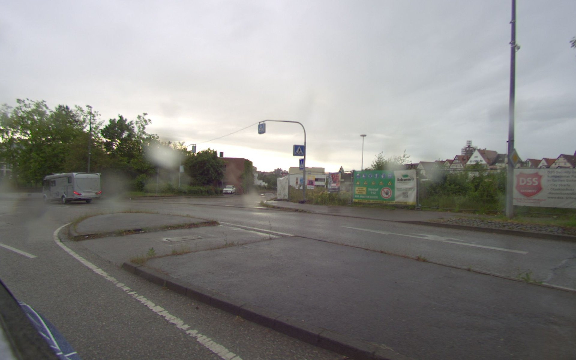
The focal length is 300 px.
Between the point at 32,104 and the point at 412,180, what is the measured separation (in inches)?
2258

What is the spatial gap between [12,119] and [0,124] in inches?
334

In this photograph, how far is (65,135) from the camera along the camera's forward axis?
4179 centimetres

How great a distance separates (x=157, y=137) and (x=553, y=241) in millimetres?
44171

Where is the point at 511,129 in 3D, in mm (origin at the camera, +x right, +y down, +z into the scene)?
(6680, -1421, 8777)

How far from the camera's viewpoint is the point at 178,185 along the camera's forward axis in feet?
124

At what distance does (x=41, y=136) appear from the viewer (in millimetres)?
40473

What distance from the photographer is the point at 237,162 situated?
63814 mm

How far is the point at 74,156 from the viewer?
120 feet

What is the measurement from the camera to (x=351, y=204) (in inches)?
649

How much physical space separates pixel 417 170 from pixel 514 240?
24.7 feet

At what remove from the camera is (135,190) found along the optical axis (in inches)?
1540

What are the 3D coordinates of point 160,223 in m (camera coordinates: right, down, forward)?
(-4.37, 1.52, 10.63)

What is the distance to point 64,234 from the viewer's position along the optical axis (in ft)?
30.6

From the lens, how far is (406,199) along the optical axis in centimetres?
1491

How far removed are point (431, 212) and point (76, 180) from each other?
26.7 metres

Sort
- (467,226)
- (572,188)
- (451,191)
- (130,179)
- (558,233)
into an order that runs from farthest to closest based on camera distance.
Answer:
(130,179)
(451,191)
(572,188)
(467,226)
(558,233)

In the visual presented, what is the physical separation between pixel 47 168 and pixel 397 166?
44.1m

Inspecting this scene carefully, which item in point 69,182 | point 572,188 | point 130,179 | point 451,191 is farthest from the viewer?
point 130,179

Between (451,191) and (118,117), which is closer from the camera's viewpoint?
(451,191)

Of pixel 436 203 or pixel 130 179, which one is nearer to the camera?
pixel 436 203

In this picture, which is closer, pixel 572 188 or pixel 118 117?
pixel 572 188

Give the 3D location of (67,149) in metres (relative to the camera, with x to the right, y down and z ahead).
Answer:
(-29.62, -3.89, 40.94)
